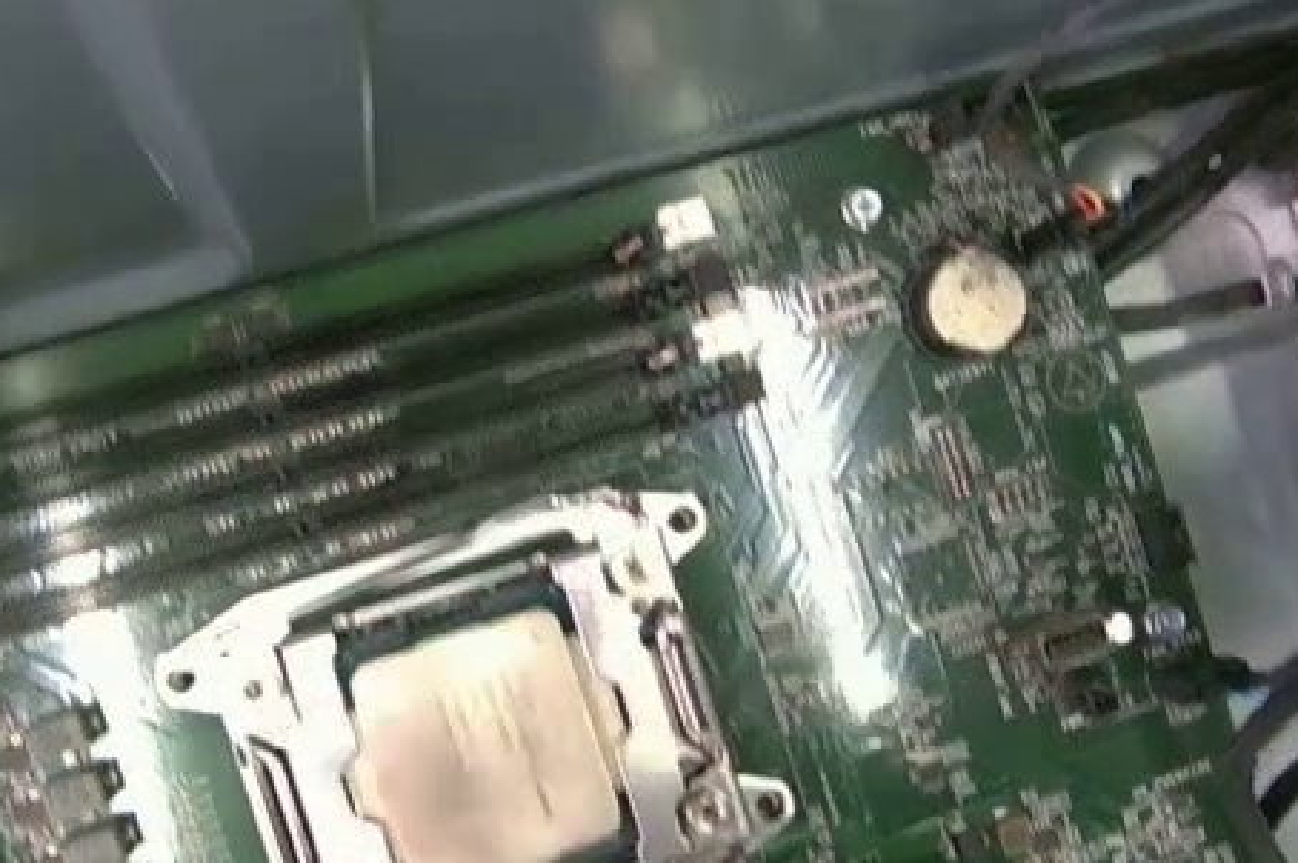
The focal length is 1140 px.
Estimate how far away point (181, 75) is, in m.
0.119
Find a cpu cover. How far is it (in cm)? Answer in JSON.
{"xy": [481, 578], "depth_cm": 20.2}
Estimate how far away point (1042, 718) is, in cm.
21.9
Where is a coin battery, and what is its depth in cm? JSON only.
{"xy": [967, 298], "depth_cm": 21.3}
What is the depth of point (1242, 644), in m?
0.240
